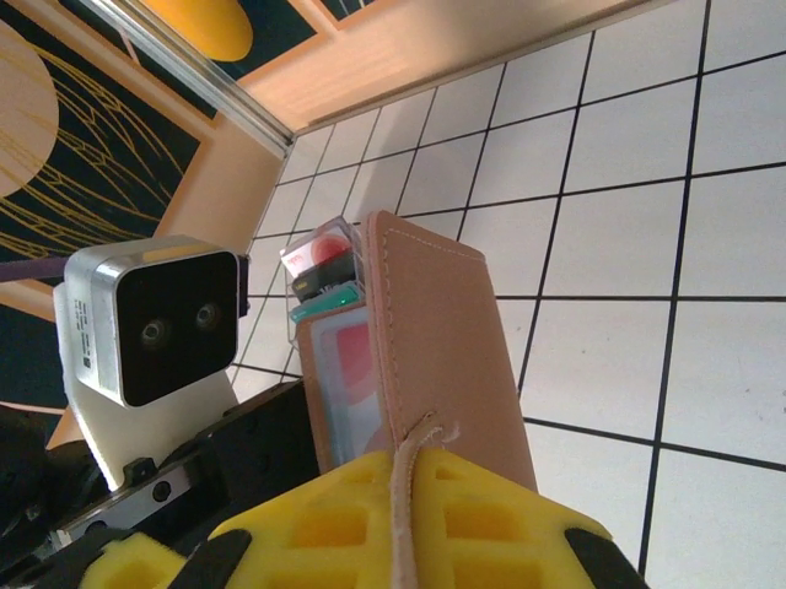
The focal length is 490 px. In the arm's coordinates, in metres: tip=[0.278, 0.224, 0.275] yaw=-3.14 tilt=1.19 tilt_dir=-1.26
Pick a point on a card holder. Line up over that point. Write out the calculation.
Card holder: at (440, 362)
Going straight down, the gripper lands at: (695, 583)
Gap right in the image ≈ 0.006 m, ignoring height (the point only appears left of the landing spot because of the viewpoint)
Gap up in the image ≈ 0.026 m
Image right, in the arm's axes = (cos(yaw), sin(yaw)) = (cos(-3.14), sin(-3.14)) = (-1.000, -0.002)
Image up, in the arm's axes = (-sin(yaw), cos(yaw)) = (0.002, -1.000)
Move = gap right × image right + gap up × image up = 0.006 × (-1.000, -0.002) + 0.026 × (0.002, -1.000) = (-0.006, -0.026) m
Goal = tip + move = (0.278, 0.224) + (-0.006, -0.026) = (0.272, 0.198) m
Distance to move = √((-0.006)² + (-0.026)²) = 0.027 m
Lined up already (within 0.02 m)? 0.027 ≥ 0.02, so no
